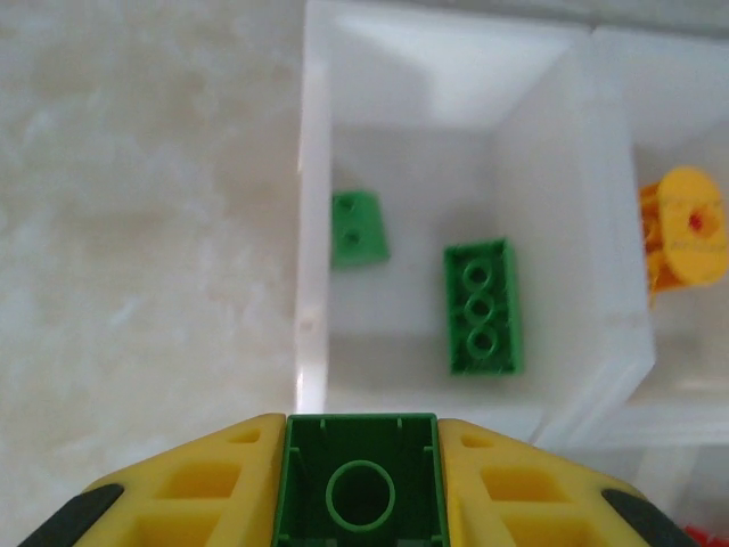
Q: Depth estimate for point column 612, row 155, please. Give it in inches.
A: about 7.0 in
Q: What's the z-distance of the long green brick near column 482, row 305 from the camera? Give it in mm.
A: about 214 mm
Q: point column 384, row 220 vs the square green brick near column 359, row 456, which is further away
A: point column 384, row 220
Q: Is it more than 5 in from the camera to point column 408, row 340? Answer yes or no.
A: yes
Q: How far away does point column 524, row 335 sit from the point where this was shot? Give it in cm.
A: about 21.2 cm
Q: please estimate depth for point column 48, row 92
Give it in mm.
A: about 228 mm
